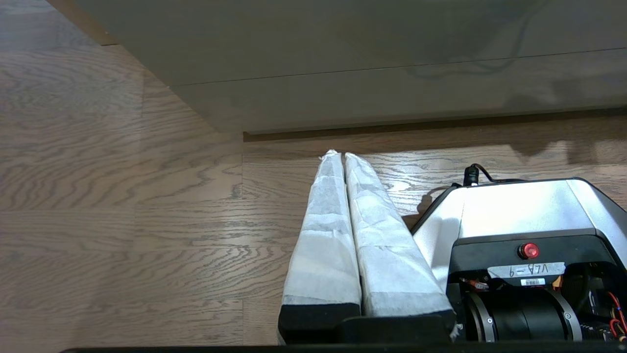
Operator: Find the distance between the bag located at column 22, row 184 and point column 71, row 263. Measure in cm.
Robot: Not visible
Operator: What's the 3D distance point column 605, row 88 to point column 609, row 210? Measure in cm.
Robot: 30.0 cm
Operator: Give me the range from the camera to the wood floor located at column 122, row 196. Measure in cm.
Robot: 89.2 cm
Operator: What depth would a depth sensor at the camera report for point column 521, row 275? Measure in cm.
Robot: 55.7 cm
